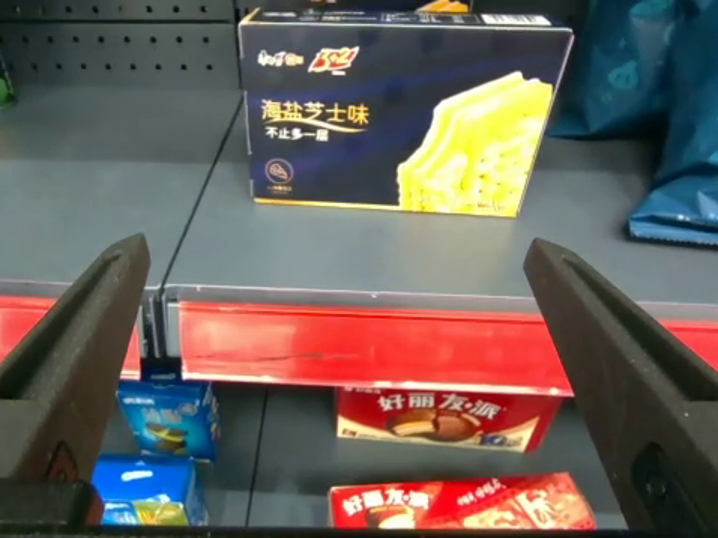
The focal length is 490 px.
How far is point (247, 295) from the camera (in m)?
0.251
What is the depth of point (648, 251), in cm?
26.9
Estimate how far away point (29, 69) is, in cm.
49.9
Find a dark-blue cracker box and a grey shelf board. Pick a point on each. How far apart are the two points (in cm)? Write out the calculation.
Dark-blue cracker box: at (400, 99), depth ≈ 26.5 cm
Grey shelf board: at (313, 462), depth ≈ 61.1 cm
Offset in the image plane ≈ 33.9 cm
Depth offset = 61.1 - 26.5 = 34.6 cm
Distance = √(offset in the image plane² + depth offset²) = √(33.9² + 34.6²) = 48.4 cm
